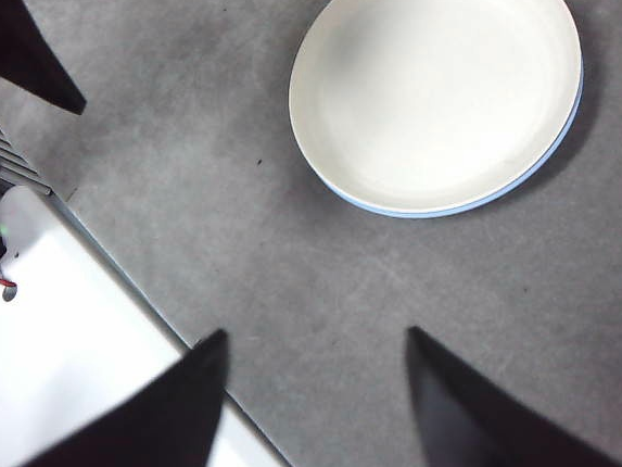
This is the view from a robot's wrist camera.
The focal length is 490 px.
Q: Give me the range from the camera to the spot at pixel (417, 344).
A: 0.113 m
Q: I'm trying to tell which is farther from the camera, the spot at pixel (231, 39) or the spot at pixel (550, 83).
A: The spot at pixel (231, 39)
Q: Where along the depth axis is the spot at pixel (312, 110), counting from the camera?
A: 0.391 m
Q: Nearer to camera: the spot at pixel (329, 239), or the spot at pixel (201, 395)?
A: The spot at pixel (201, 395)
Q: What's the depth to the spot at pixel (135, 399)?
A: 0.088 m
Q: What's the as-the-crow-flies distance from the spot at pixel (135, 399) to the spot at pixel (312, 110)?
A: 0.330 m
